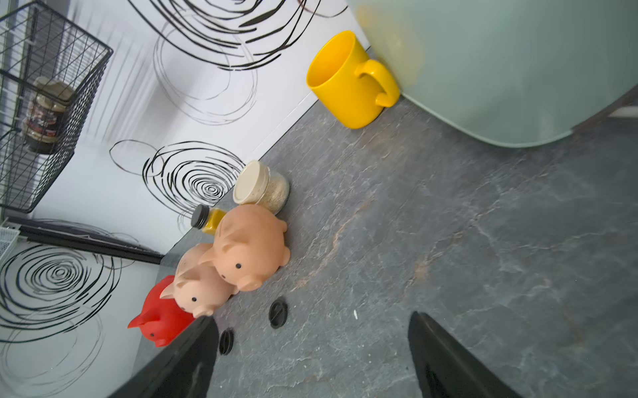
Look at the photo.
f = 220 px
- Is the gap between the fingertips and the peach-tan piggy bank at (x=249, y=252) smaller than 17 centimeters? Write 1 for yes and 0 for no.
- 0
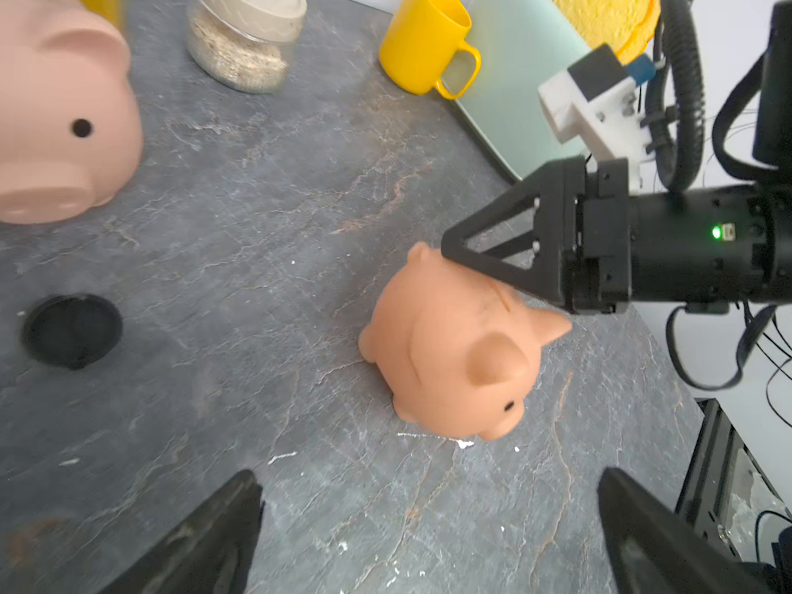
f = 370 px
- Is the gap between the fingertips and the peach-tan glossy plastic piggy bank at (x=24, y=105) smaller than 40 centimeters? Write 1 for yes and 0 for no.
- 1
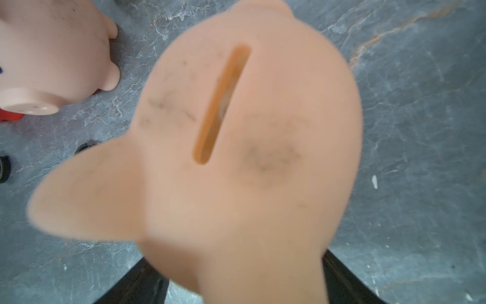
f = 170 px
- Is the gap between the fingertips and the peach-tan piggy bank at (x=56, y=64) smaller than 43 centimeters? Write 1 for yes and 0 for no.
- 1
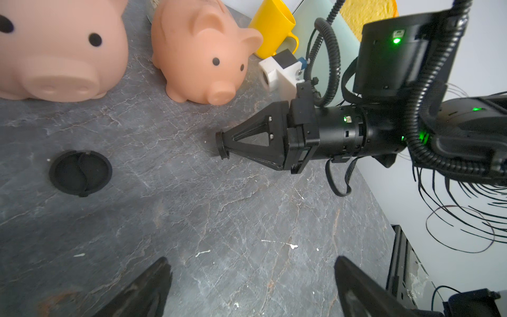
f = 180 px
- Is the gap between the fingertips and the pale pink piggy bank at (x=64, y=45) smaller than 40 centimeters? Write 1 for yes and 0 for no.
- 1
